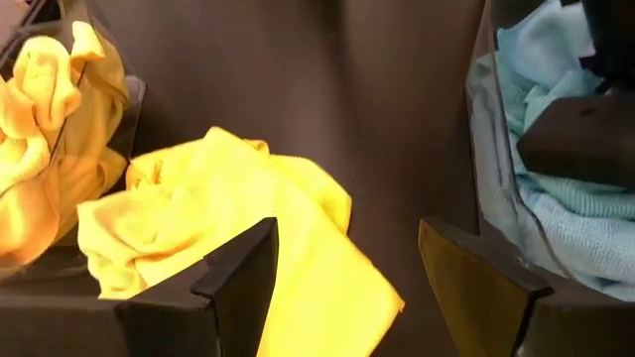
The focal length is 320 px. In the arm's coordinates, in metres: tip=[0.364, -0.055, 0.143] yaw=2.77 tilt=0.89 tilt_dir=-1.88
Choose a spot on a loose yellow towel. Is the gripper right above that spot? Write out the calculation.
Loose yellow towel: pixel (228, 198)
Where the gripper would land: (350, 307)
Gap right in the image ≈ -0.090 m
Gap up in the image ≈ 0.078 m
Image right, in the arm's axes = (cos(yaw), sin(yaw)) = (cos(2.77), sin(2.77)) = (-0.932, 0.363)
Image up, in the arm's axes = (-sin(yaw), cos(yaw)) = (-0.363, -0.932)
Move = gap right × image right + gap up × image up = -0.090 × (-0.932, 0.363) + 0.078 × (-0.363, -0.932) = (0.056, -0.105) m
New position = tip + move = (0.364, -0.055) + (0.056, -0.105) = (0.420, -0.160) m
Distance to move = √(0.056² + (-0.105)²) = 0.119 m
Lined up (within 0.02 m)? 0.119 ≥ 0.02, so no
